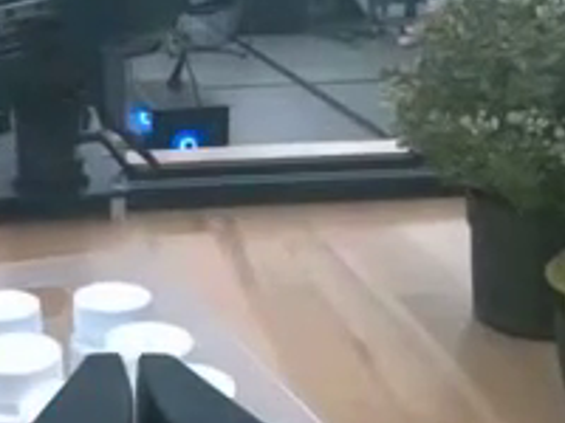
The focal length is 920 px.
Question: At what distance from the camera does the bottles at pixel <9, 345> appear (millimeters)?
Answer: 357 mm.

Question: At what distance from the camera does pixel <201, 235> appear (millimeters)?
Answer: 718 mm.

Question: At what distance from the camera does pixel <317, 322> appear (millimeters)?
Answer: 574 mm.

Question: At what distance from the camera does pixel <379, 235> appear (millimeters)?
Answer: 732 mm.

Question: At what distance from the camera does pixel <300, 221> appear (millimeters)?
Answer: 757 mm.

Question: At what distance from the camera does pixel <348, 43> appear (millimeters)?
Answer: 4838 mm.

